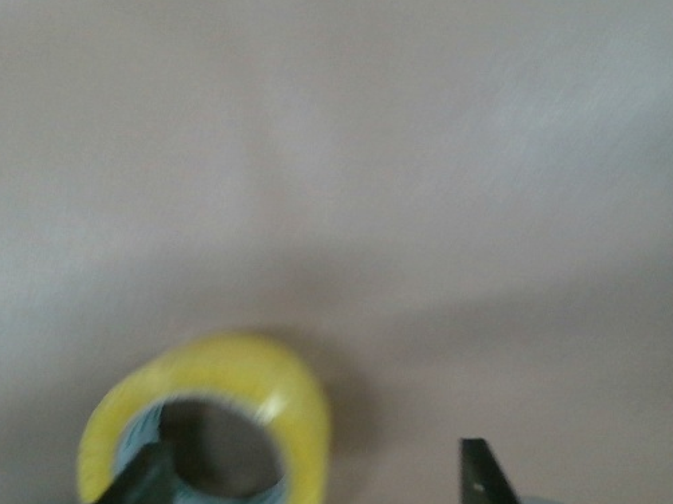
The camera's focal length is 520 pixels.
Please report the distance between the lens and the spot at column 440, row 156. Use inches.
The depth is 9.8 inches.
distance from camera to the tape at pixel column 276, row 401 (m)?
It's about 0.217 metres away.
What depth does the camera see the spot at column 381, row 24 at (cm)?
It's 24.8 centimetres away.
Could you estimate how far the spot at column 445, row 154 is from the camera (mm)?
Maybe 250 millimetres.
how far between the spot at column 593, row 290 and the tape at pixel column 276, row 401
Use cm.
Approximately 16.0 centimetres.
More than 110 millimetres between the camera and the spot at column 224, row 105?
yep
